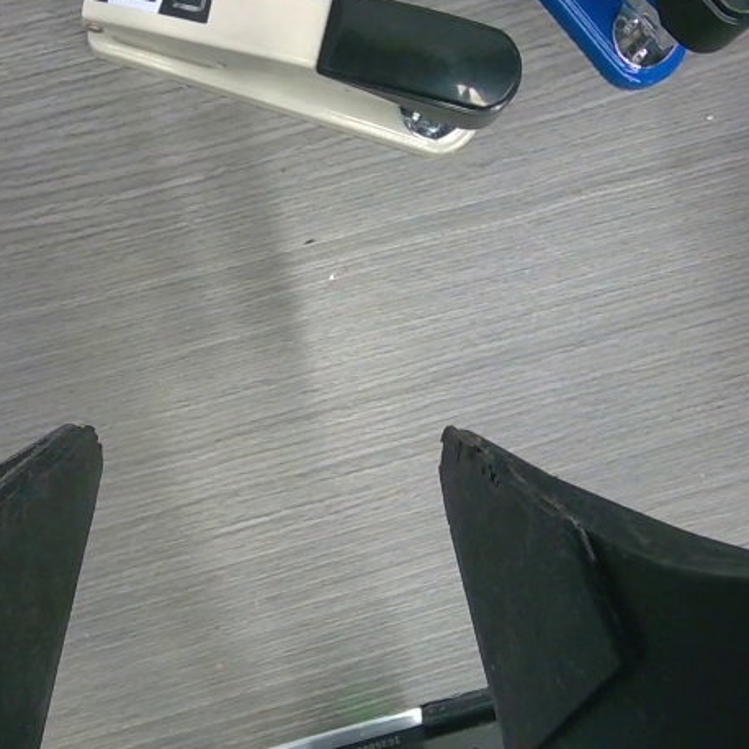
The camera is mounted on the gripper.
Prompt: Where along the depth axis is the blue stapler at (645, 30), counting from the camera?
Response: 24.2 centimeters

Prompt: Estimate the camera's range to the cream stapler at (398, 74).
Response: 19.9 centimeters

Prompt: What lateral offset separates the cream stapler at (398, 74) from the gripper's fingertips?
Response: 4.1 centimeters right

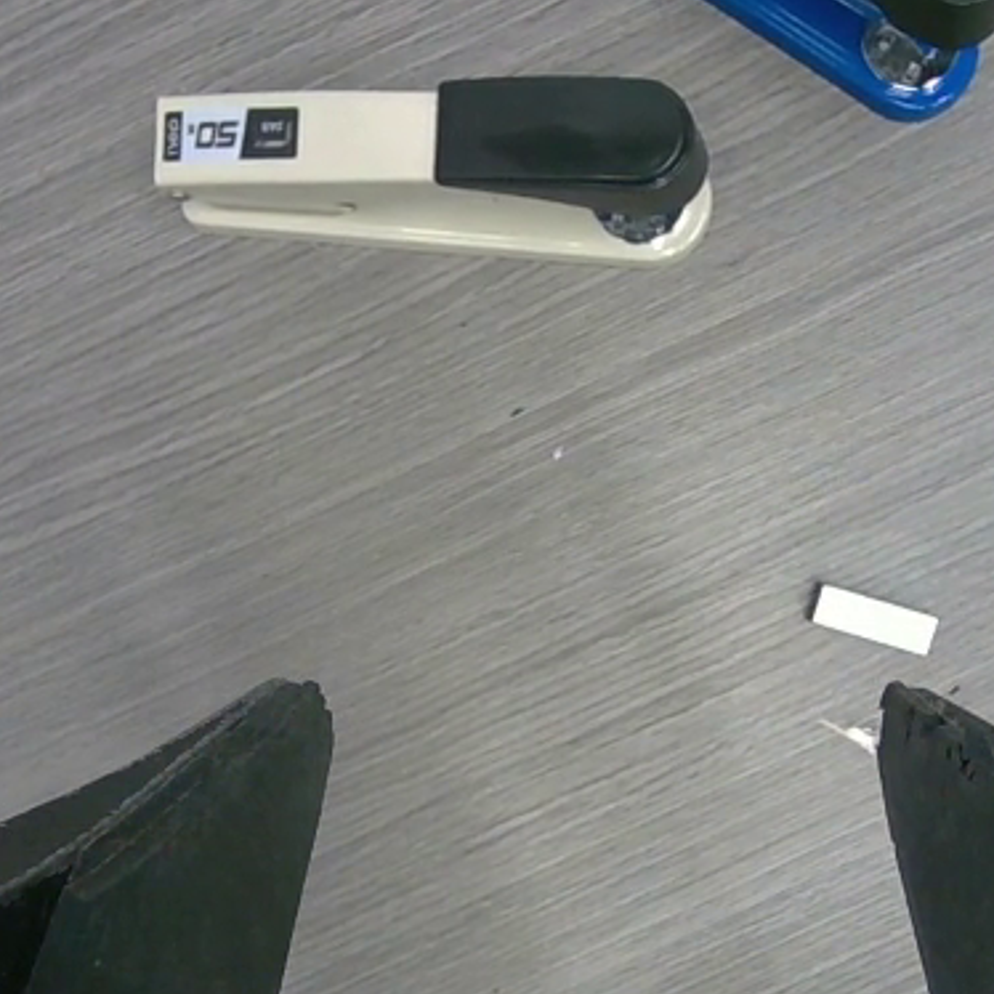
Prompt: Where along the depth axis is the blue stapler, counting from the camera?
Response: 26.1 centimeters

Prompt: What lateral offset separates the blue stapler from the gripper's fingertips?
Response: 7.2 centimeters right

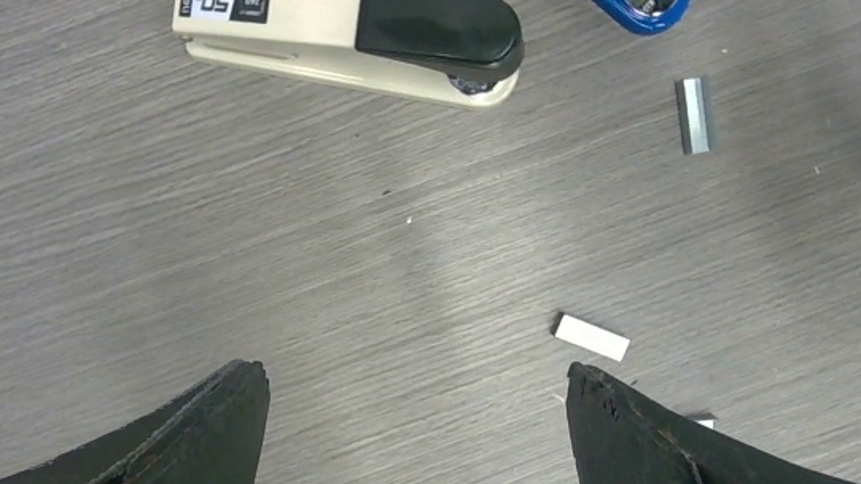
Prompt: Where along the depth axis is the stapler at (446, 46), counting from the camera?
Response: 23.8 centimeters

Prompt: What lateral offset separates the stapler at (446, 46) from the gripper's fingertips?
Response: 1.2 centimeters right

